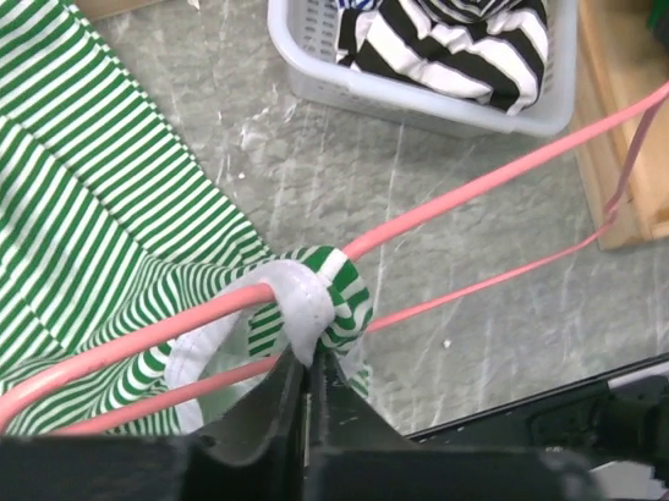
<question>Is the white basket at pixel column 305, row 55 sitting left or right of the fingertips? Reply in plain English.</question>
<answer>To center on the white basket, the arm must translate left.</answer>
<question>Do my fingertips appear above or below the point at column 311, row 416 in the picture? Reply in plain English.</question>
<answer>In the picture, the fingertips are above the point at column 311, row 416.</answer>
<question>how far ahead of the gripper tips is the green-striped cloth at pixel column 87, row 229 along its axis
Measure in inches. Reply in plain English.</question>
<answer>Along where the gripper points, the separation between its tips and the green-striped cloth is 6.9 in.</answer>
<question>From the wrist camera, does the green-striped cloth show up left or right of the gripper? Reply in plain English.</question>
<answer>Relative to my fingers, the green-striped cloth is on my left.</answer>
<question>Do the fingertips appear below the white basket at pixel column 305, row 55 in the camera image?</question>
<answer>Yes.</answer>
